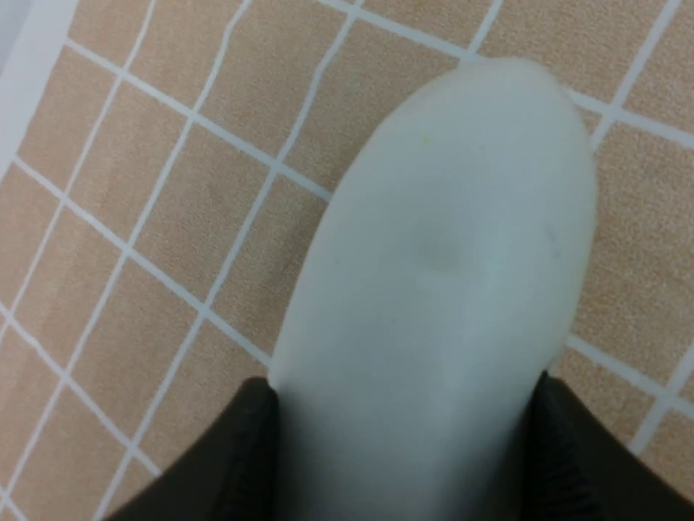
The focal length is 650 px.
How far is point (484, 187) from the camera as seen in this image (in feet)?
0.339

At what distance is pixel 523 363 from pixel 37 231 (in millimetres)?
207

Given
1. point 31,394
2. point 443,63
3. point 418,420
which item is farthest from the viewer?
point 31,394

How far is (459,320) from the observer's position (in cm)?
9.7

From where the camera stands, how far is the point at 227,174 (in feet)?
0.673

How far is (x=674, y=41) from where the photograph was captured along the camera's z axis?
140mm

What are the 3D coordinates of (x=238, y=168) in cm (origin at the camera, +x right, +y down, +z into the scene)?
(-3.3, -2.8, 20.3)

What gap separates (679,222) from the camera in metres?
0.134

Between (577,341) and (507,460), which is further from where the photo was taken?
(577,341)

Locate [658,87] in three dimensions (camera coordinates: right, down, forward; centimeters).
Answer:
(6.8, -3.8, 14.1)

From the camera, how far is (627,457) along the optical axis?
86 mm

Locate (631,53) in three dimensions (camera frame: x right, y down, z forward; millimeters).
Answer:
(64, -47, 145)

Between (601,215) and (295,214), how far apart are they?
85 millimetres

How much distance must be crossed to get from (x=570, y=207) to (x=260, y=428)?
0.208ft

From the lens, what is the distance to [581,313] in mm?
143

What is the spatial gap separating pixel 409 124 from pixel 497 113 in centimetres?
1.5

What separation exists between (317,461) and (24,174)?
0.209m

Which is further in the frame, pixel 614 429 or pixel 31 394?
pixel 31 394

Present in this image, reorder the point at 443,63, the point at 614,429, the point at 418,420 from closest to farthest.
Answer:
the point at 418,420
the point at 614,429
the point at 443,63

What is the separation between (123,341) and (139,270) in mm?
24

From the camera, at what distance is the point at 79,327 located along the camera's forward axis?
231 millimetres

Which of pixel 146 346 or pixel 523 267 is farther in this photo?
pixel 146 346

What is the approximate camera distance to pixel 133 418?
0.693ft
